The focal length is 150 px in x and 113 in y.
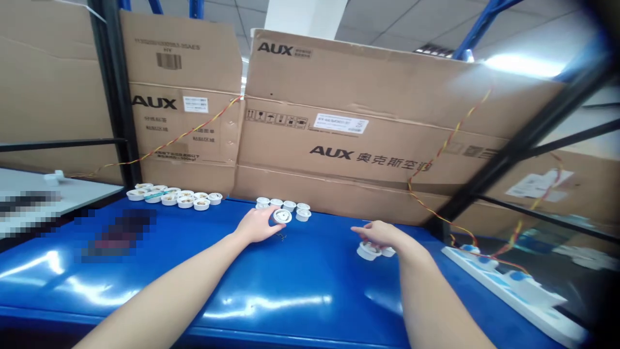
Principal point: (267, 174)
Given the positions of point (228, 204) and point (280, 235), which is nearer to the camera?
point (280, 235)

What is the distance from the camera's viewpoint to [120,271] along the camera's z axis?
0.293 m

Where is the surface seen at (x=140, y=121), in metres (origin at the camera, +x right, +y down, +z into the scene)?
(-0.381, -0.211, 0.460)

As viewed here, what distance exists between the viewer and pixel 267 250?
361mm

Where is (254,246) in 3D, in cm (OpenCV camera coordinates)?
(-3.1, 22.3, 36.3)

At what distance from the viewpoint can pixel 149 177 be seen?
1.854ft

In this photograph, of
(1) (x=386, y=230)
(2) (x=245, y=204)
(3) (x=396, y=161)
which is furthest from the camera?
(2) (x=245, y=204)

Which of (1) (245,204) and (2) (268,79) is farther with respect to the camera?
(1) (245,204)

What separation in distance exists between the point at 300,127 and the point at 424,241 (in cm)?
70.7

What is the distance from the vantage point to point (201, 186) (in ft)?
1.829

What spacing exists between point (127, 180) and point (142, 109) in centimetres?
31.5

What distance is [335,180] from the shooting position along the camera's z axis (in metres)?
0.528

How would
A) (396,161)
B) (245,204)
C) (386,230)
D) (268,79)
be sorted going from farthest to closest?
1. (245,204)
2. (396,161)
3. (268,79)
4. (386,230)

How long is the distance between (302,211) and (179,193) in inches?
17.05

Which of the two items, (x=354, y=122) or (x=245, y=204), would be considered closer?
(x=354, y=122)

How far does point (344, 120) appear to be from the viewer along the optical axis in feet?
1.420

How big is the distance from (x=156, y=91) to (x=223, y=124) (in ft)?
0.650

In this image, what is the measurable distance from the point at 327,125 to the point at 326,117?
0.028 meters

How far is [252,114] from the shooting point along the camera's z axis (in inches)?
17.73

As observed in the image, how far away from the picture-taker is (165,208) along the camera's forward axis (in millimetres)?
482

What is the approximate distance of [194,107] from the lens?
0.432 m

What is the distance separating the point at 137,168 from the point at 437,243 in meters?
1.138

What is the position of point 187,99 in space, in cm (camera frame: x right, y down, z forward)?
(-22.0, -27.5, 42.4)
